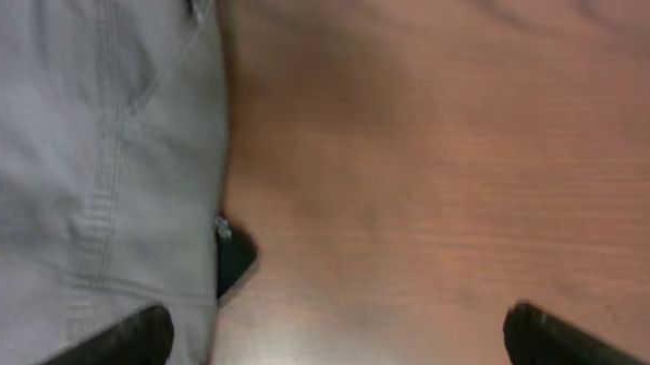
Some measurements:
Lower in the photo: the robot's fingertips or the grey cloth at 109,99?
the robot's fingertips
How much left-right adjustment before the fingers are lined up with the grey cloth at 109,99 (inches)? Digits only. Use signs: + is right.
-5.4
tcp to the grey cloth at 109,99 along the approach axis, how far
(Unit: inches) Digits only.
5.6
